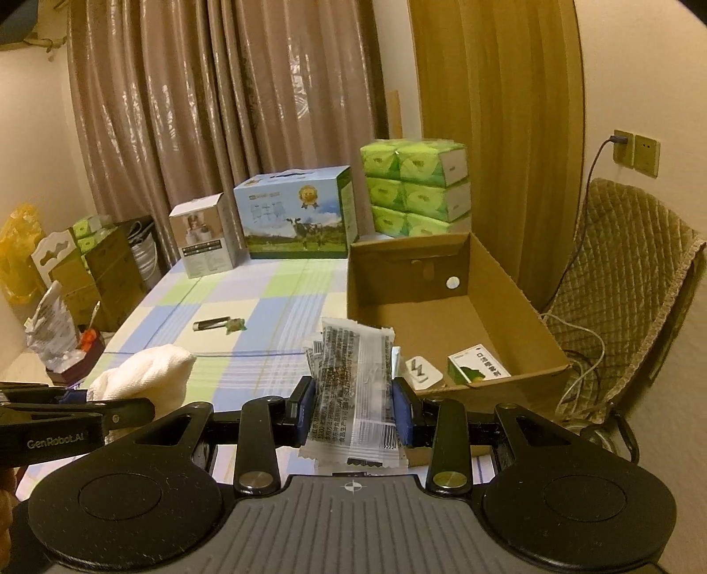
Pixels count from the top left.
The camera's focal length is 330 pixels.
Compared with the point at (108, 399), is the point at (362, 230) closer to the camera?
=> no
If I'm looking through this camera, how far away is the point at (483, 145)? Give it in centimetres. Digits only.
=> 75.2
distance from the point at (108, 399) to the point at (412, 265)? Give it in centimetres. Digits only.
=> 49.9
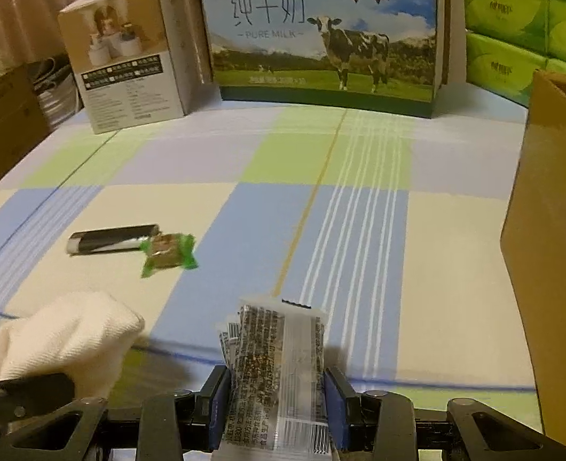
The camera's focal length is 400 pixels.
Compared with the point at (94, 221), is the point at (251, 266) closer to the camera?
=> yes
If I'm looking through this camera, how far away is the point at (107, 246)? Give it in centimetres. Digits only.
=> 29.8
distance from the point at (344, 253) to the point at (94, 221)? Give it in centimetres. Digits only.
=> 22.8
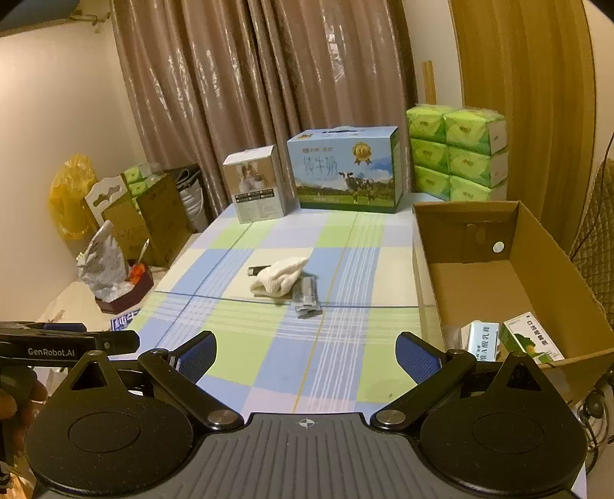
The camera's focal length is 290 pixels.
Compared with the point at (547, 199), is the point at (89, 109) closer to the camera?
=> no
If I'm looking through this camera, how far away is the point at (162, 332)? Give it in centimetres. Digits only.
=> 50.9
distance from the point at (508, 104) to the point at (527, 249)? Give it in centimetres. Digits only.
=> 47.2
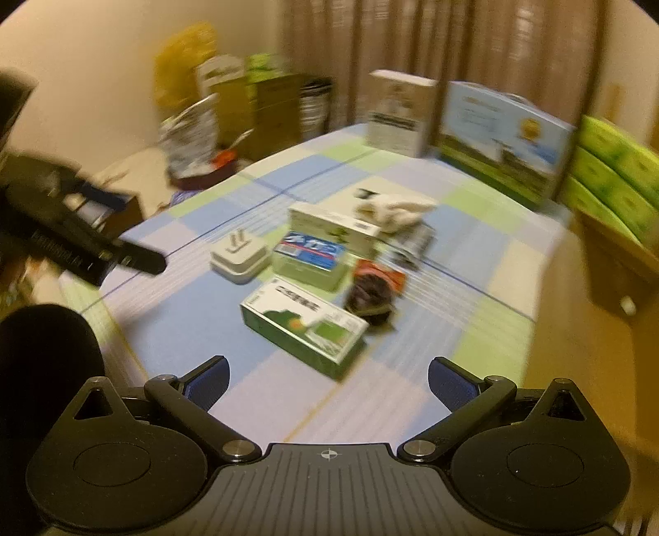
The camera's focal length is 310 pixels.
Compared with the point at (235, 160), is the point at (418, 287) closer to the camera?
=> yes
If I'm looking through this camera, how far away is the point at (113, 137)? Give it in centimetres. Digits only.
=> 136.1
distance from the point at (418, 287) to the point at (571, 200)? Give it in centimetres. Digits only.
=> 55.9
